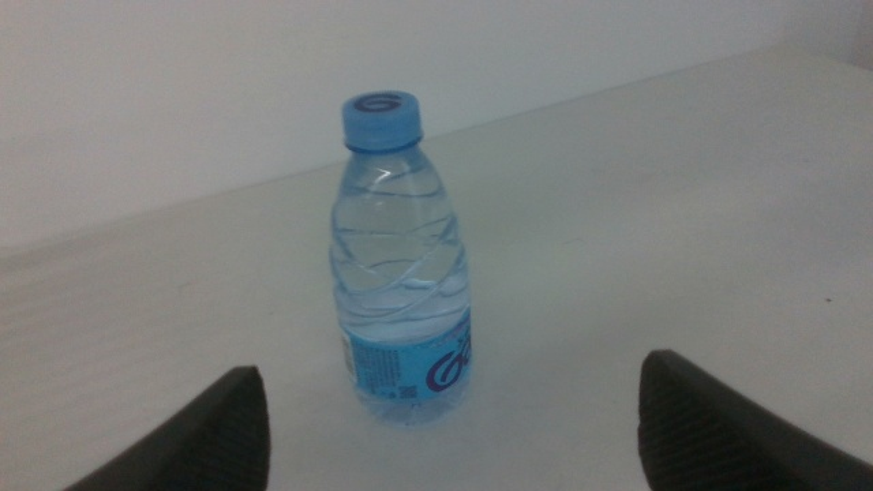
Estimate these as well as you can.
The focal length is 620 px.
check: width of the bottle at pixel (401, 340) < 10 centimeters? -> yes
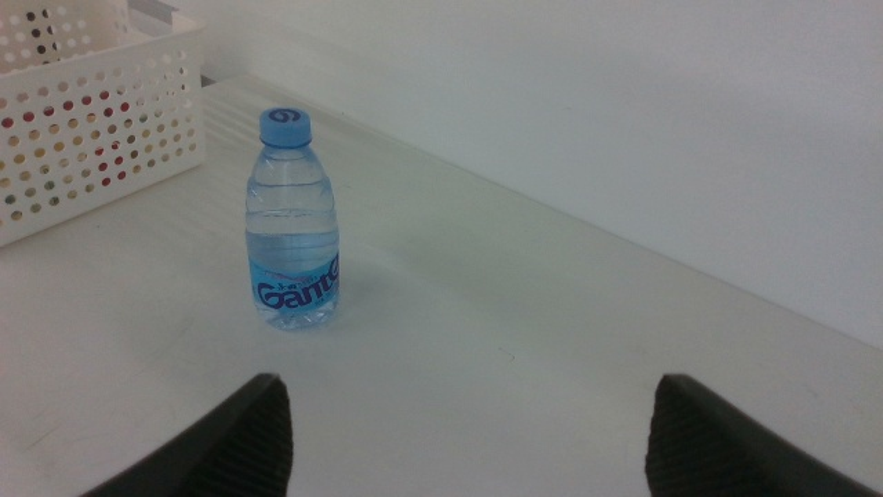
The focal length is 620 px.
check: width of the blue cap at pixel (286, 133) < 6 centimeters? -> yes
